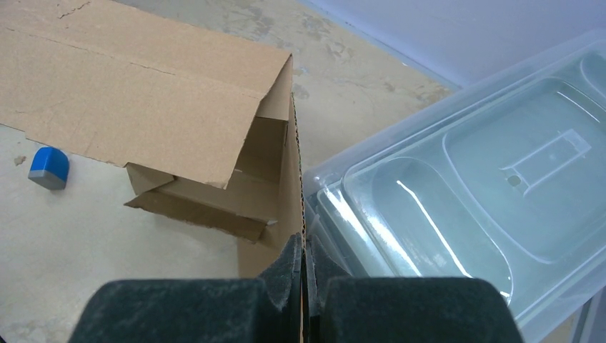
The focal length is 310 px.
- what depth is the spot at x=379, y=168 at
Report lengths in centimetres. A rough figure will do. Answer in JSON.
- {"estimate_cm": 25}
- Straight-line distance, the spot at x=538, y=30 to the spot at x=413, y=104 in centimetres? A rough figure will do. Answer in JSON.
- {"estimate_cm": 20}
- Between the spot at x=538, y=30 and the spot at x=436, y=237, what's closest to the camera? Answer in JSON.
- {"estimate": "spot at x=436, y=237"}
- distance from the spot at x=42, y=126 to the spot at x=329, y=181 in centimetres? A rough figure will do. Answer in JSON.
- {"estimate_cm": 18}
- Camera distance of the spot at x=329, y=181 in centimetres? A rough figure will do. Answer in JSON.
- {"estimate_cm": 25}
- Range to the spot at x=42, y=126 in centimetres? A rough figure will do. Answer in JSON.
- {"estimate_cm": 17}
